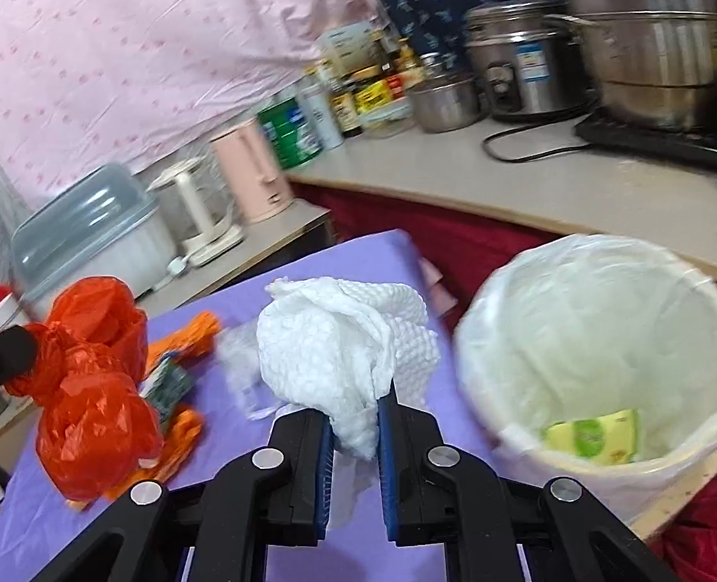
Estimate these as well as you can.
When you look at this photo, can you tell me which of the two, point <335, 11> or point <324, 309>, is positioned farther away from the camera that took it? Point <335, 11>
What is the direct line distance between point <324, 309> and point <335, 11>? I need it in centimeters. 130.7 cm
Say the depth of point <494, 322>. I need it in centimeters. 32.2 cm
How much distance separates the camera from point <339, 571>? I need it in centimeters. 22.8 cm
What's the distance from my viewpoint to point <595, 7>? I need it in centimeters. 36.5 cm
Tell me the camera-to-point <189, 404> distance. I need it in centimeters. 42.6 cm
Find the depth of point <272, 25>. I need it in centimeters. 97.3 cm
